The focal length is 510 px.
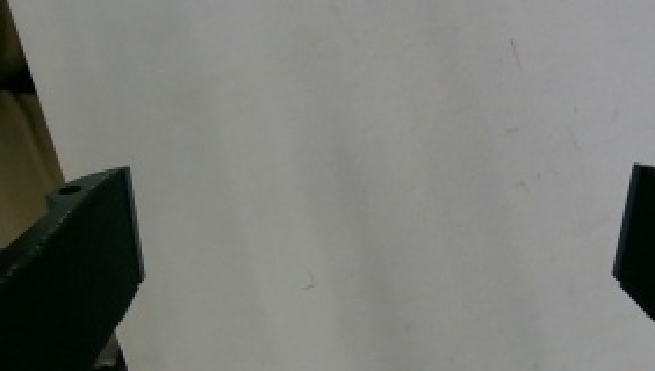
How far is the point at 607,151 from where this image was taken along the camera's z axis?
0.257 metres

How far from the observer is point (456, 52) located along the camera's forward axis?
0.254m

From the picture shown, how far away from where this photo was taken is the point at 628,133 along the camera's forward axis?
0.842 feet

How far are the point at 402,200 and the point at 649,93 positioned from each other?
0.138 metres

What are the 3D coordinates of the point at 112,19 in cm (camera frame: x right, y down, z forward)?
(-11.0, -8.5, 25.0)

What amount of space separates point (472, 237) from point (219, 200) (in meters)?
0.129

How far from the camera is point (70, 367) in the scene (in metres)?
0.076

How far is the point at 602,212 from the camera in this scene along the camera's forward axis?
0.846 ft

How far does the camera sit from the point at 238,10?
251 mm

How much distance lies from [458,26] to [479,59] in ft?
0.065

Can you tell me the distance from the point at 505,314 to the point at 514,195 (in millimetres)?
60

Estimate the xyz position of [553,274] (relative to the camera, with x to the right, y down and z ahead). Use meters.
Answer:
(0.114, 0.045, 0.258)

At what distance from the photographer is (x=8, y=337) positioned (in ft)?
0.205

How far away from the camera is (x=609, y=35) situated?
25.5cm

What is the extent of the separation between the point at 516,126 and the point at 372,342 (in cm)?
13.1

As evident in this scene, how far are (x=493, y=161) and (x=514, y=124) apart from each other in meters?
0.022

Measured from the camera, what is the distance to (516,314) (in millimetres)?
259

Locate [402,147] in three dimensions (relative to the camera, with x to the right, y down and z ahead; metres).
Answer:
(0.038, -0.020, 0.255)
